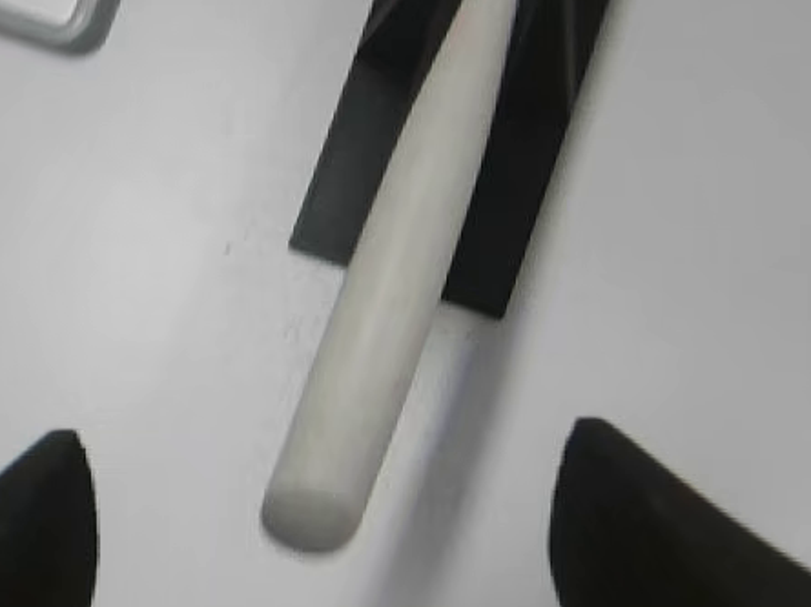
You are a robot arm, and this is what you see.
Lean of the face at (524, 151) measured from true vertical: 85°
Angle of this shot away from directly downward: 6°
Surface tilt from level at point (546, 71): 90°
